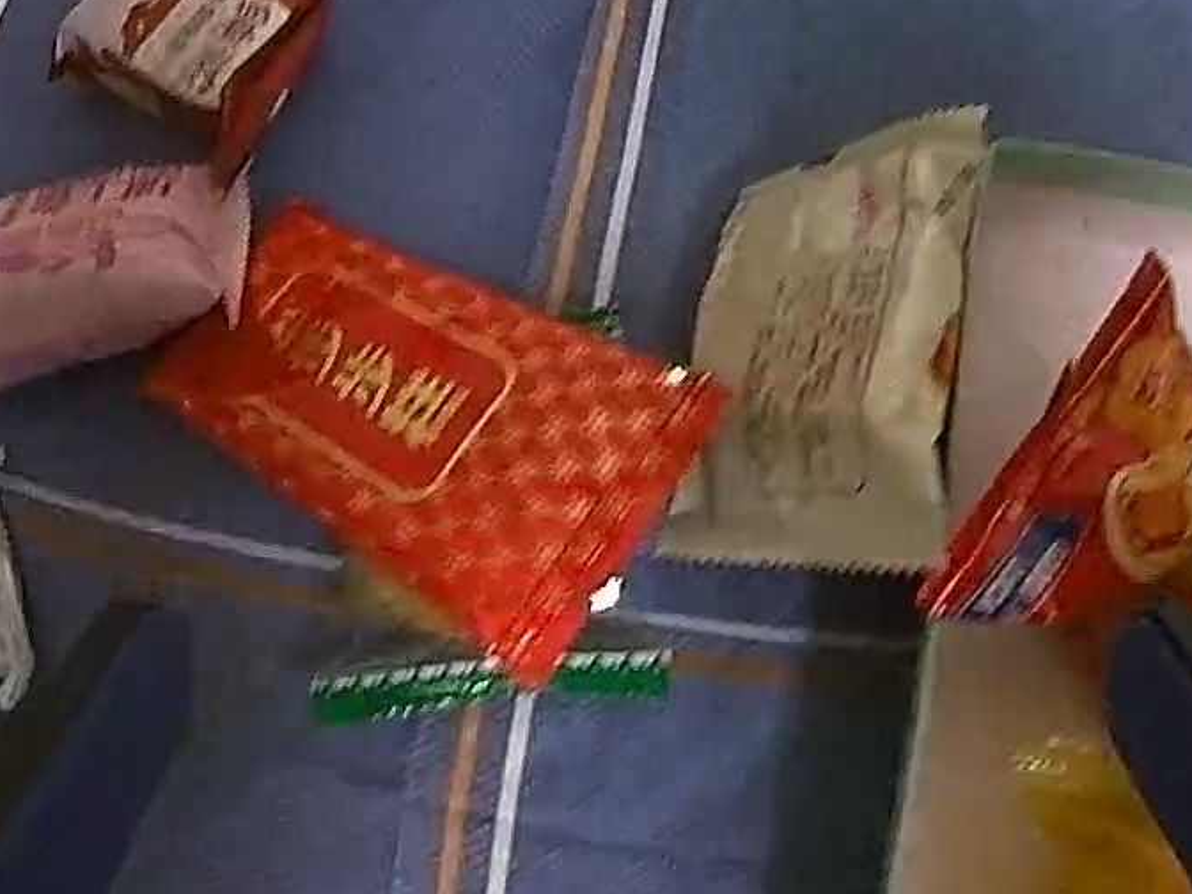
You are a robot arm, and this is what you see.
In this photo, which way should my eyes move to go from the cream packet near (836, 360) to the pink packet near (38, 290), left or right?
Answer:
left
If the picture were gradually cropped from its left side, which of the red packet near (454, 431) or the cream packet near (836, 360) would survive longer?
Answer:
the cream packet
Turn the photo upside down with a half-turn. Is the red packet near (454, 431) then to the left or right of the pink packet near (38, 290)?
Answer:
left
